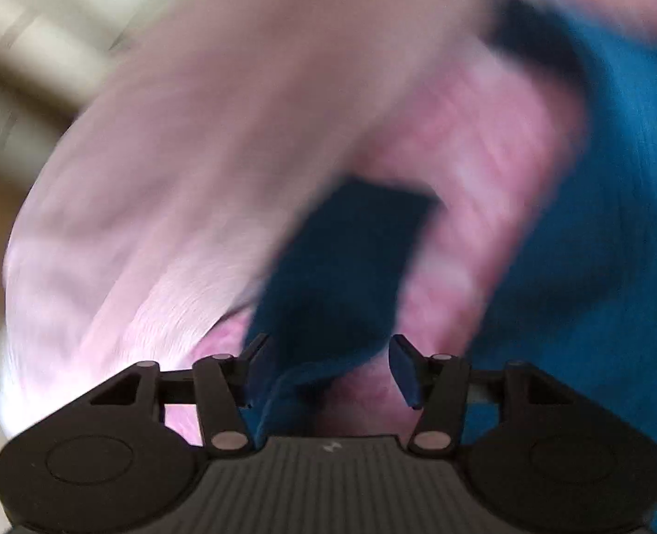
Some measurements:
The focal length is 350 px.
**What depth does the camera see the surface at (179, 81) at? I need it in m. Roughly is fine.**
0.22m

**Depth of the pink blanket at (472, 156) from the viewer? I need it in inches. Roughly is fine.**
8in

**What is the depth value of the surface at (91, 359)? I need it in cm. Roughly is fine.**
25cm

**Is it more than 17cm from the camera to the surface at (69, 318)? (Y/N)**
Y

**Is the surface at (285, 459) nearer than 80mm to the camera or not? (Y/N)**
Y

